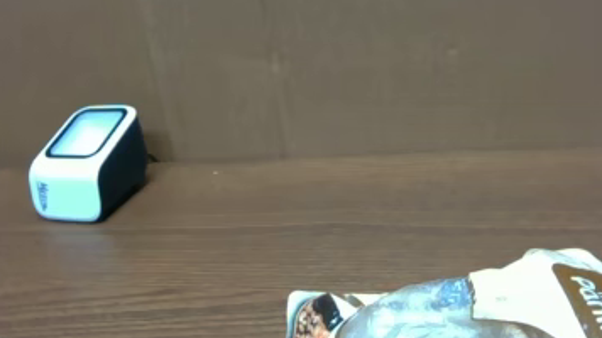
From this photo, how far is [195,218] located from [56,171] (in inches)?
6.15

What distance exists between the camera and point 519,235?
445mm

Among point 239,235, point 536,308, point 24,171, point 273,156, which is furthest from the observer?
point 24,171

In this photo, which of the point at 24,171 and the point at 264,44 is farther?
the point at 24,171

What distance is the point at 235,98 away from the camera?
0.65 metres

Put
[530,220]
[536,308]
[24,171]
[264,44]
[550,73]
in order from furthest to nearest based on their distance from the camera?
[24,171] → [264,44] → [550,73] → [530,220] → [536,308]

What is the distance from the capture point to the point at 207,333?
1.271ft

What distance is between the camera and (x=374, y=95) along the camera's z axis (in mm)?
609

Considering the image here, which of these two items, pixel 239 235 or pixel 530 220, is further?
pixel 239 235

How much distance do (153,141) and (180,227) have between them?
20.3cm

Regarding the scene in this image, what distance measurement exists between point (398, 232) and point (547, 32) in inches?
10.09

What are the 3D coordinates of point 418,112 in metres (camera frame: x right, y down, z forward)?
(0.129, -0.062, 0.606)

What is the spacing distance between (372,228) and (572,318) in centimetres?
22.7

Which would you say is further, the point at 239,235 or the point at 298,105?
the point at 298,105

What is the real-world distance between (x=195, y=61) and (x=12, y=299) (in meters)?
0.32

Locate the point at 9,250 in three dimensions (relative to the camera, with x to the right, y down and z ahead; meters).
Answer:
(-0.287, 0.081, 0.537)

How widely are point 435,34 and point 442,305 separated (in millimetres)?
343

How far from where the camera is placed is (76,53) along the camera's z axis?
670 millimetres

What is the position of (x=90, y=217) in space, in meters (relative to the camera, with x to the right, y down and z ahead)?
(-0.220, 0.050, 0.572)

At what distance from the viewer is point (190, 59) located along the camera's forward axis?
0.64 meters

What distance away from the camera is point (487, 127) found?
1.954ft

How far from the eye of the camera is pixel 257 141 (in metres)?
0.67

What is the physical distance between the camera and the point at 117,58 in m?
0.66
